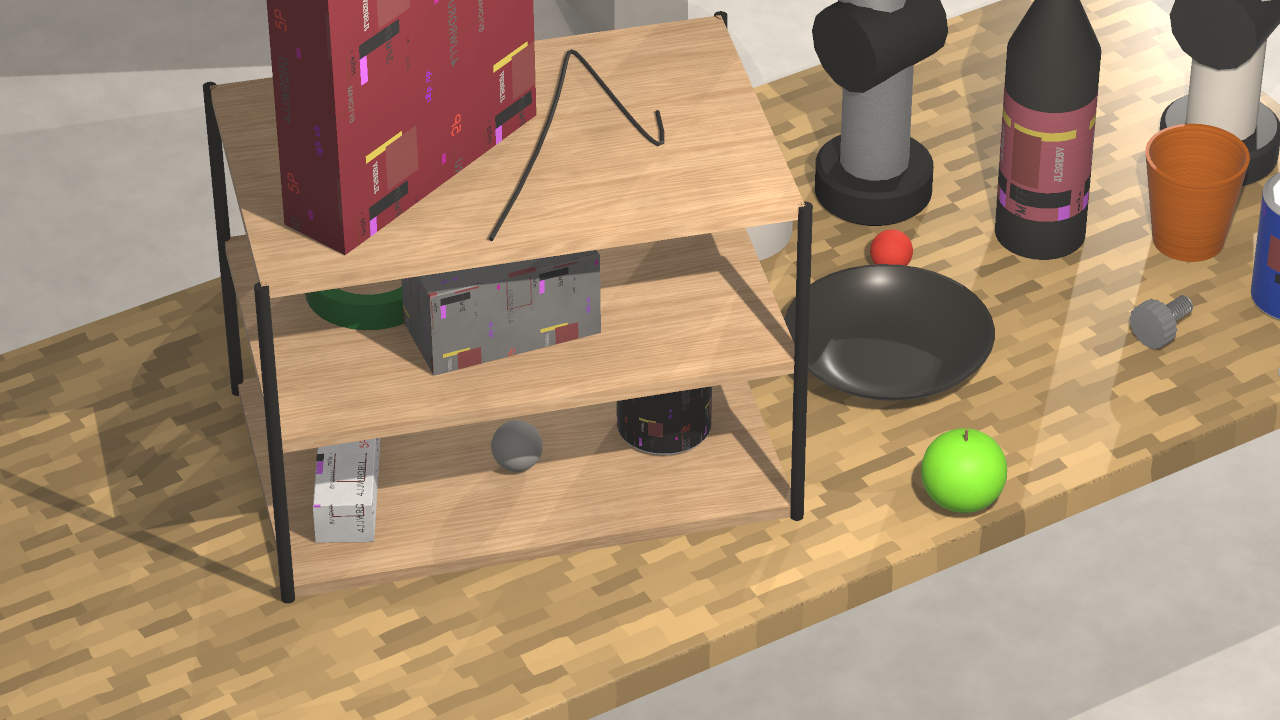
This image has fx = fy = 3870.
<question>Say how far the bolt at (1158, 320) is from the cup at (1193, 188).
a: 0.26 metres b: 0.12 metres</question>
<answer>b: 0.12 metres</answer>
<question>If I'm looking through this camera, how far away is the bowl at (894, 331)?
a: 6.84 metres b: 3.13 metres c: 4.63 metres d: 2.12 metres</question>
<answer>b: 3.13 metres</answer>
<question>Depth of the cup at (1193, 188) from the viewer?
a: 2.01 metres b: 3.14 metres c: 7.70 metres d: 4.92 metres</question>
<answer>b: 3.14 metres</answer>
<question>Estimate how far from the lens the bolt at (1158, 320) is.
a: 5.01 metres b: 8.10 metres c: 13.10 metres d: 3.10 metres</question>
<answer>d: 3.10 metres</answer>
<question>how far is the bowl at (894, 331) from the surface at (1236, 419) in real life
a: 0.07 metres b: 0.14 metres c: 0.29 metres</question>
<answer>c: 0.29 metres</answer>
